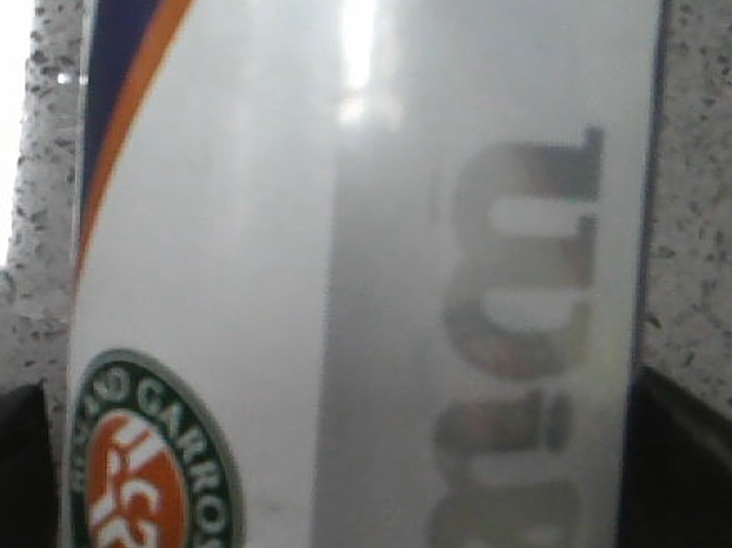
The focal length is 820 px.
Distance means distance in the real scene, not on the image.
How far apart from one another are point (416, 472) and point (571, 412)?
0.055 ft

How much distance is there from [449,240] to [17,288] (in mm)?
90

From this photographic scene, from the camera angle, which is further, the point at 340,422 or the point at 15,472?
the point at 15,472

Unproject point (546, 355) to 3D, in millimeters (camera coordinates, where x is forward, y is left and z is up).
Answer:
(79, -17, -8)

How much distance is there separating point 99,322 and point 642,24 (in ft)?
0.20

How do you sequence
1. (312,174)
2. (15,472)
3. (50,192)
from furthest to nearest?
(50,192)
(15,472)
(312,174)

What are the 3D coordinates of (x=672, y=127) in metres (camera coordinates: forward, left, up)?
(0.160, -0.059, 0.028)

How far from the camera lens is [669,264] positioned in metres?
0.16

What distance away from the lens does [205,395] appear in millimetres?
77

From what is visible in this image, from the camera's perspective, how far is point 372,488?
7.7 centimetres

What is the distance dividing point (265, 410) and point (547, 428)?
27 millimetres

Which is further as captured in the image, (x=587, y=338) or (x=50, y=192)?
(x=50, y=192)

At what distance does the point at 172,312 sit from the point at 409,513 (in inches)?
1.13

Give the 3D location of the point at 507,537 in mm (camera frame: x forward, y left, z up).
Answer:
(81, -13, -25)

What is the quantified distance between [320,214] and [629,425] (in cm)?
4.2

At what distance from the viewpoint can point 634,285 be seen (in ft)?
0.28

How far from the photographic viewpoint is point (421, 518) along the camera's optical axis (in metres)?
0.08

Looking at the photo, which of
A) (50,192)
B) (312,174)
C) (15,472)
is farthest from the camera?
(50,192)

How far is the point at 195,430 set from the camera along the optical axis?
0.08 m

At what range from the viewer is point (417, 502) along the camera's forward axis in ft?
0.25

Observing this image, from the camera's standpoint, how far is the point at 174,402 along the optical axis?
0.08 meters

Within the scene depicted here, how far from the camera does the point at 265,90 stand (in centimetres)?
7.2
